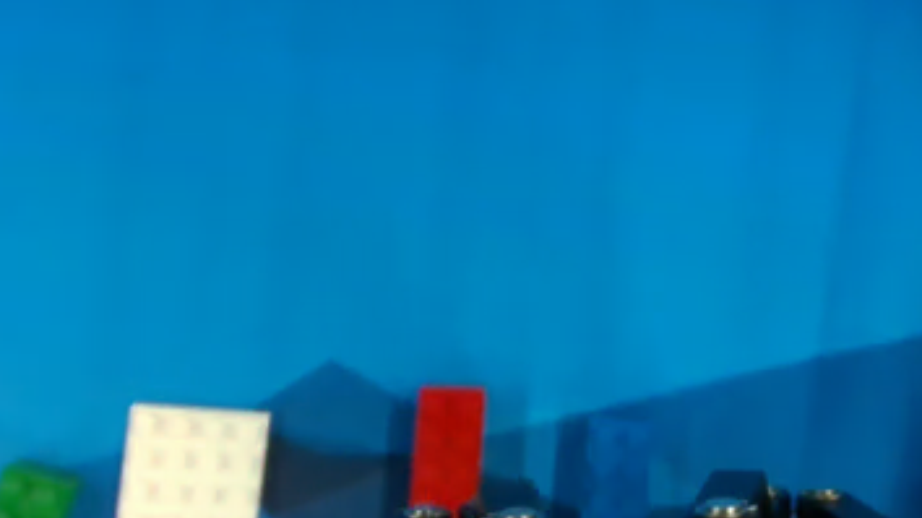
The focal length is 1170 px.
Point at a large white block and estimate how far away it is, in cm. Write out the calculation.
Location: (188, 503)
Endpoints: (119, 502), (256, 517)
Span in the image = sqrt((256 - 119)^2 + (517 - 502)^2) = 138 px
Physical span: about 3.2 cm
Depth = focal length * physical span / span in the image = 1170 * 3.2 / 138 = 27.1 cm
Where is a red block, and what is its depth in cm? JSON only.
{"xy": [444, 449], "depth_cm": 28.4}
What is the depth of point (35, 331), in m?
0.28
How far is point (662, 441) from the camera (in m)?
0.30
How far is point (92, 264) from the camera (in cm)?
28.7
